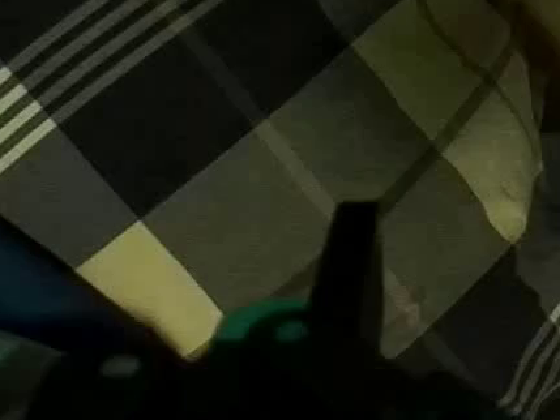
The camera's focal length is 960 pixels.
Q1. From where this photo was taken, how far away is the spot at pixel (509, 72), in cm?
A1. Approx. 61.4 cm.

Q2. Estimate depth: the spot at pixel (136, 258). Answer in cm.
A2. Approx. 51.7 cm.

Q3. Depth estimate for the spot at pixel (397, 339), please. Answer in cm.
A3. Approx. 53.4 cm.

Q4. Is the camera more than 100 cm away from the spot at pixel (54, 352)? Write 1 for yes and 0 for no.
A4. 0

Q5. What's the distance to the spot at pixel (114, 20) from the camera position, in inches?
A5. Approx. 19.1 in.

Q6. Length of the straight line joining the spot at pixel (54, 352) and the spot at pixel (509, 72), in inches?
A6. Approx. 12.6 in.

